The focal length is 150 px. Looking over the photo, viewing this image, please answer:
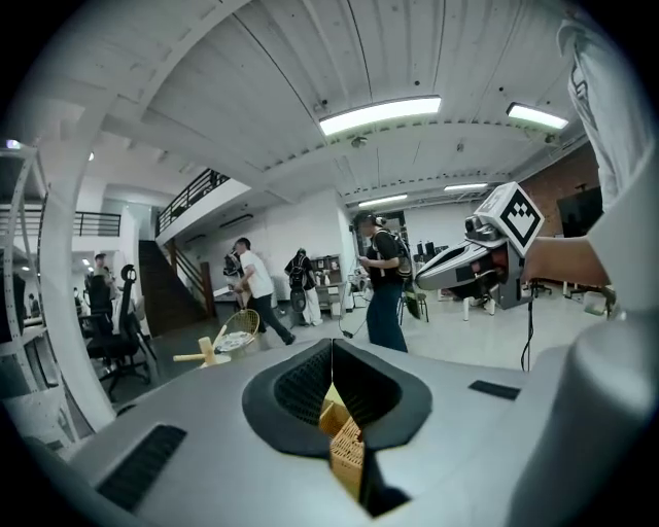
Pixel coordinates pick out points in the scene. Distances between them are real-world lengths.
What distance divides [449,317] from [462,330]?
49.4cm

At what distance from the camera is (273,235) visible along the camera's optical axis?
12.218ft

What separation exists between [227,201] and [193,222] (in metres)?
1.43

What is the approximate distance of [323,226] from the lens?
3407mm

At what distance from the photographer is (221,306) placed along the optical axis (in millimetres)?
3942

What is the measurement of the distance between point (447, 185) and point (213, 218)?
20.355 feet

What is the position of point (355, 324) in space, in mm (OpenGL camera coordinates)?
(468, -1135, -2694)

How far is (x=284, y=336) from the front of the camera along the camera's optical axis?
1.97 meters

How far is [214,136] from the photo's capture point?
131.3cm

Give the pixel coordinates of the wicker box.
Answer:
(346, 456)

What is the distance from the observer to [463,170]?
9.089 feet

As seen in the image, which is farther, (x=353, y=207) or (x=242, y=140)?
(x=353, y=207)

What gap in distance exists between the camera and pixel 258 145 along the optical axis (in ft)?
5.66

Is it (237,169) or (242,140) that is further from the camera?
(237,169)

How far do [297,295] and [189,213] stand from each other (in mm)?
3433

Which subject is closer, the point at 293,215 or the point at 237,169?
the point at 237,169

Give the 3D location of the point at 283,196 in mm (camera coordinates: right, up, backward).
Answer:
(-986, 1418, -3093)

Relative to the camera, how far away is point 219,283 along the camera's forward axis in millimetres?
4316
